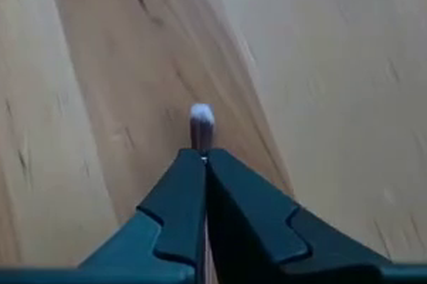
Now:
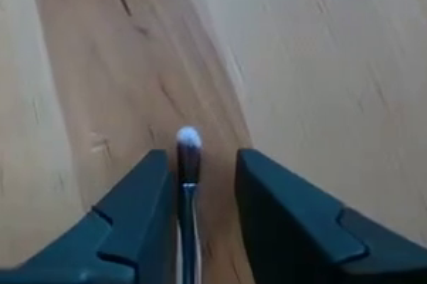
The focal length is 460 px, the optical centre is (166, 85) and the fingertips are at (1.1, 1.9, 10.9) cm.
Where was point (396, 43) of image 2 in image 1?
[408, 20]
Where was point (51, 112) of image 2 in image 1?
[74, 105]
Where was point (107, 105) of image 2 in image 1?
[125, 94]
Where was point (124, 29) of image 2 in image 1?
[139, 20]
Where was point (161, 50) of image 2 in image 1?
[175, 38]
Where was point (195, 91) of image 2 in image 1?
[208, 74]
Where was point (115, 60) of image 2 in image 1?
[131, 50]
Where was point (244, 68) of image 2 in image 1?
[256, 53]
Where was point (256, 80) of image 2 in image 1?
[268, 59]
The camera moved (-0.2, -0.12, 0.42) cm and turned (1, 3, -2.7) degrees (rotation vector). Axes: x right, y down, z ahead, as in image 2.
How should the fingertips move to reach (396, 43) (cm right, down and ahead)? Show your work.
Match in image 1: (408, 20)
Lens distortion: small
Corrected for the turn = (408, 20) rotated by (-1, -3, 2.7) degrees = (380, 40)
Parallax in x = 380 - 396 = -16 px
Pixels from centre = 380 - 166 = 214 px
Depth = (focal length * move right - pixels from centre * move ahead) / parallax = (460 * (-0.2) - 214 * 0.42) / (-16) = (-92 - 89.88) / (-16) = -181.88 / (-16) = 11.4 cm
Right of the camera = (x - centre x) * depth / focal length = (396 - 166) * 11.4 / 460 = 5.7 cm
Down from the camera = (y - centre y) * depth / focal length = (43 - 85) * 11.4 / 460 = -1.0 cm
Offset = (right, down, depth) - fingertips = (5.7, -1.0, 11.4) - (1.1, 1.9, 10.9) = (4.6, -2.9, 0.5) cm
Between the fingers? no
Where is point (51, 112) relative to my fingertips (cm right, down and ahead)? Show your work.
Match in image 1: (74, 105)
Lens distortion: small
Corrected for the turn = (74, 105) rotated by (-1, -3, 2.7) degrees = (48, 108)
Parallax in y = 108 - 112 = -4 px, too small to triangulate
Estimated depth ≈ 11.7 cm
Right of the camera = (x - centre x) * depth / focal length = (51 - 166) * 11.7 / 460 = -2.9 cm
Down from the camera = (y - centre y) * depth / focal length = (112 - 85) * 11.7 / 460 = 0.7 cm
Offset = (right, down, depth) - fingertips = (-2.9, 0.7, 11.7) - (1.1, 1.9, 10.9) = (-4.0, -1.2, 0.8) cm
Between the fingers? maybe
